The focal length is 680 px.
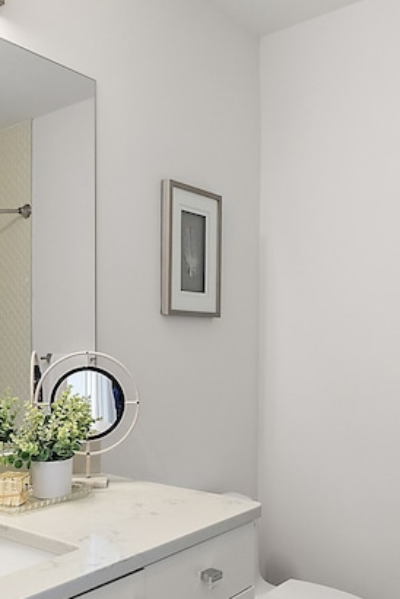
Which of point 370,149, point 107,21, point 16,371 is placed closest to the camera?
point 16,371

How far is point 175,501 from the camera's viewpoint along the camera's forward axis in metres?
1.53

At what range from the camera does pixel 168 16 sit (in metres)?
2.21

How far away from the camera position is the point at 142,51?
6.89ft

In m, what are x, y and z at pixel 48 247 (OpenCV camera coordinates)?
(-0.39, -0.13, 1.79)

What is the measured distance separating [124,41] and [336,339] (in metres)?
1.19

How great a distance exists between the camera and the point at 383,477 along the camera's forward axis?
224cm

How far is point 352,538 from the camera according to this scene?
2.29 meters

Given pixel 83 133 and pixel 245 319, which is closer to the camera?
pixel 83 133

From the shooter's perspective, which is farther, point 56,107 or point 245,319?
point 245,319

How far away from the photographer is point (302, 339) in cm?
247

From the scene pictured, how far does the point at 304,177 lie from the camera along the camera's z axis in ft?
8.21

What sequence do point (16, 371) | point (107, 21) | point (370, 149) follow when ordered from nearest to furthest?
point (16, 371) → point (107, 21) → point (370, 149)

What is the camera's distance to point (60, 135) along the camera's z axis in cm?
184

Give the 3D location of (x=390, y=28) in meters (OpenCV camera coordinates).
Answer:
(0.64, -0.90, 2.33)

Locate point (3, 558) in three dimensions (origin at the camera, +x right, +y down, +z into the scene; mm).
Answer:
(-395, 524, 1328)

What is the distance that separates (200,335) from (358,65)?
42.5 inches

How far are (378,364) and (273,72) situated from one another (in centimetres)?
117

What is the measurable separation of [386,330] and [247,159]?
32.2 inches

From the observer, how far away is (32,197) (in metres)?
1.76

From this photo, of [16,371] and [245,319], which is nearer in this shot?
[16,371]

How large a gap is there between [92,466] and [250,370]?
0.86m

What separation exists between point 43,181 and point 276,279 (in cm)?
106
